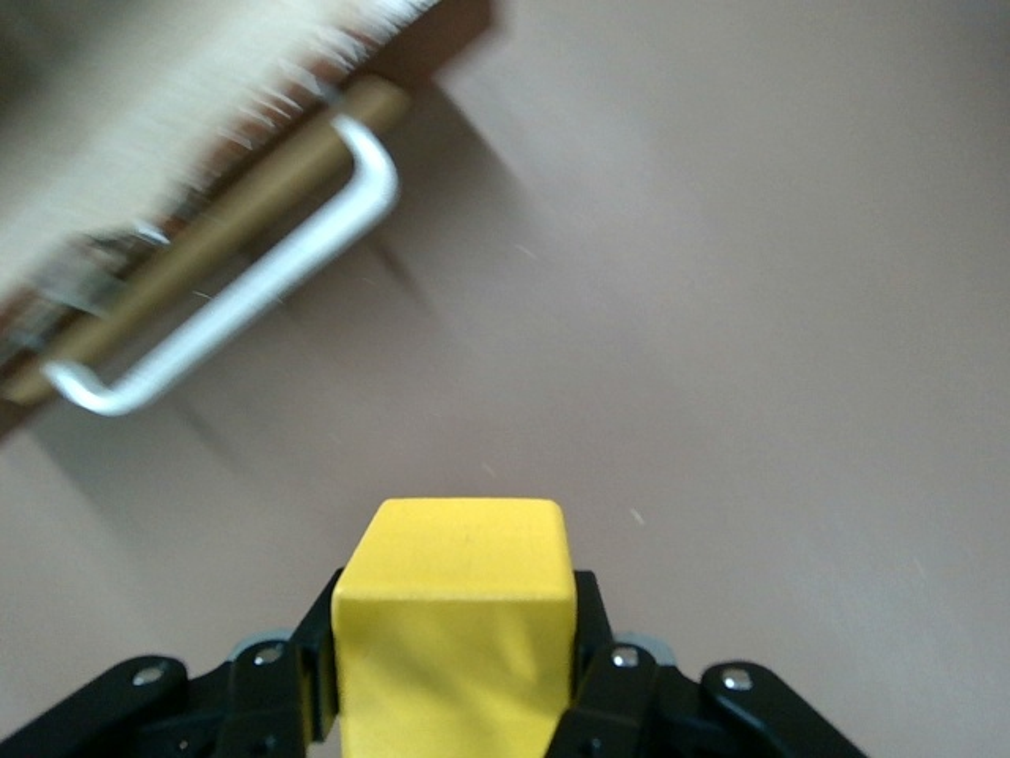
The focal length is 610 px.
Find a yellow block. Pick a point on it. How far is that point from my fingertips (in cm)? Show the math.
Where the fingertips would meet: at (468, 603), depth ≈ 16.4 cm
Yellow block: at (453, 596), depth ≈ 12.3 cm
Ahead = object depth - fingertip depth = 12.3 - 16.4 = -4.1 cm
Right of the fingertips ≈ 0.0 cm
Down from the fingertips ≈ -1.6 cm
Total distance = √(ahead² + right² + down²) = √((-4.1)² + 0.0² + (-1.6)²) = 4.4 cm
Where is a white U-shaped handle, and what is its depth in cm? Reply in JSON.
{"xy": [363, 204], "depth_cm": 24.1}
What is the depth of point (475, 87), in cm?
38.7
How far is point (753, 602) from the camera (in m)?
0.41
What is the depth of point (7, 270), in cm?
22.5
